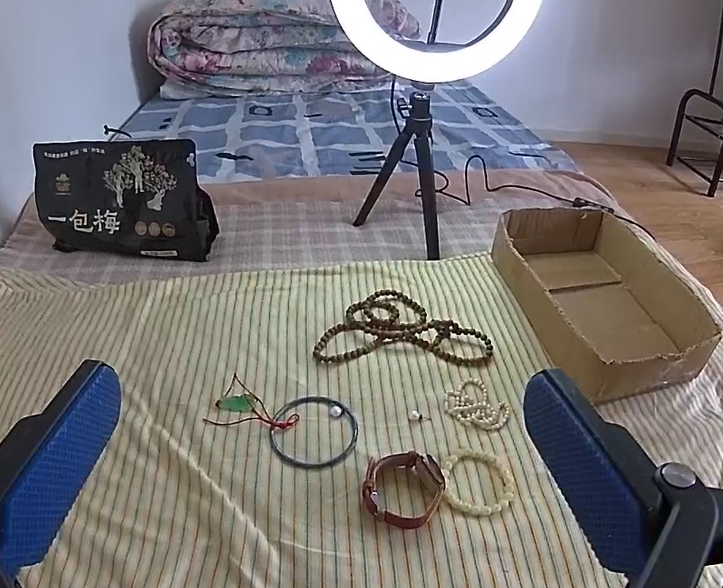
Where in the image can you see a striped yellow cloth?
(173, 561)

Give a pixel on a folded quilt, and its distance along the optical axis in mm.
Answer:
(268, 34), 1145 mm

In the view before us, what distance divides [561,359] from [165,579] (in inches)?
14.71

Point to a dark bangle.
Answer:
(314, 433)

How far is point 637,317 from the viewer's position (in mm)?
497

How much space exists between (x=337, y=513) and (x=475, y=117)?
1.078 m

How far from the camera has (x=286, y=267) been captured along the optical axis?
56.4 centimetres

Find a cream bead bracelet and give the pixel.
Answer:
(479, 483)

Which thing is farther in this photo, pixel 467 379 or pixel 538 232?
pixel 538 232

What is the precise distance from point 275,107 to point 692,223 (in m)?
1.434

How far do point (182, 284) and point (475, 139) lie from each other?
734mm

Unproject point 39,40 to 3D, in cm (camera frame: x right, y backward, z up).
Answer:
(-53.4, -60.1, 41.0)

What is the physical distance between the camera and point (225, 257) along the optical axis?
1.885ft

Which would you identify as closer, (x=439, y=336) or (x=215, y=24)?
(x=439, y=336)

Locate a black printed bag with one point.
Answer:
[125, 200]

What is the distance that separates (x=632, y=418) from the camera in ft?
1.290

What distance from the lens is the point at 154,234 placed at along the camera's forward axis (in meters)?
0.540

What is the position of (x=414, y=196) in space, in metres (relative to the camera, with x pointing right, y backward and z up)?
(0.082, -0.730, 0.147)

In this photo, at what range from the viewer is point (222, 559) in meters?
0.289

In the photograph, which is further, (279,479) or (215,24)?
(215,24)

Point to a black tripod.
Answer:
(422, 115)

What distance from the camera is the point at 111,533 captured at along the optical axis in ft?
0.942

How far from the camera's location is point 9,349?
403 mm
